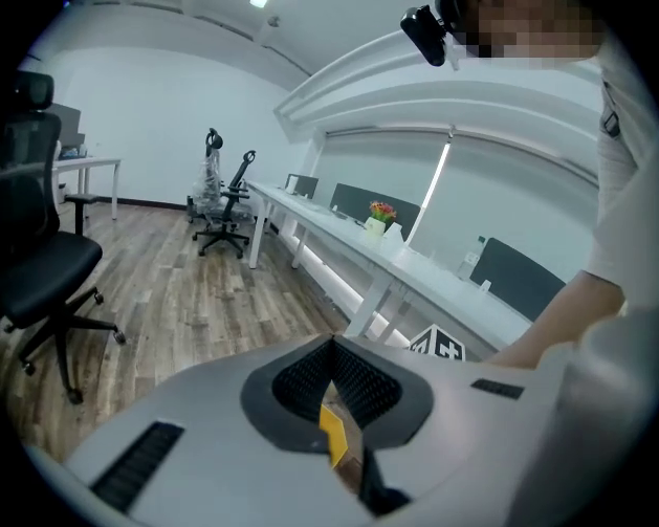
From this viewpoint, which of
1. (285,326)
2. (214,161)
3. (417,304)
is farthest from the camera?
(214,161)

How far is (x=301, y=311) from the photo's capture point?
3.953 feet

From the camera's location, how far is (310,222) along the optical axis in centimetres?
67.7

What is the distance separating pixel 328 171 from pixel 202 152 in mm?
1983

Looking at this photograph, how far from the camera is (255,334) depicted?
861mm

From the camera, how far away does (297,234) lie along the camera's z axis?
2.45 metres

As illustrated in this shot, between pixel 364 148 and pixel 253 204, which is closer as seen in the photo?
pixel 364 148

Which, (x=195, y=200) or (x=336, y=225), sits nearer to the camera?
(x=336, y=225)

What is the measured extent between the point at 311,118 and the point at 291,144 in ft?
2.07

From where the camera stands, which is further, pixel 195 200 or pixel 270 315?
pixel 195 200

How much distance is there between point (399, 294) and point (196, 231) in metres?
2.32

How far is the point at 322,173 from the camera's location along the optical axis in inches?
80.64

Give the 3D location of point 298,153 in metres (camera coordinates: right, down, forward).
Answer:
(-0.509, -1.766, 2.204)

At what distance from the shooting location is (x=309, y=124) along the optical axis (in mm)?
2035

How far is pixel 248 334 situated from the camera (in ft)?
2.77

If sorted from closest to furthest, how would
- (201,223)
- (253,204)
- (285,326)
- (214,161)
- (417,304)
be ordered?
(417,304), (285,326), (214,161), (201,223), (253,204)

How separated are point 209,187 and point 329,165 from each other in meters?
1.51

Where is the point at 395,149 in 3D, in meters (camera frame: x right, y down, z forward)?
(0.621, -1.073, 1.225)

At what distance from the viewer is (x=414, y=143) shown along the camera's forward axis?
1.08m

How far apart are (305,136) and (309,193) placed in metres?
1.33

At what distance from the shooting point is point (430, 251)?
1.05 m

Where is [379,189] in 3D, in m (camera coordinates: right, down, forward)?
(0.475, -0.703, 1.371)

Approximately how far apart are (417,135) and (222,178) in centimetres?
275.1
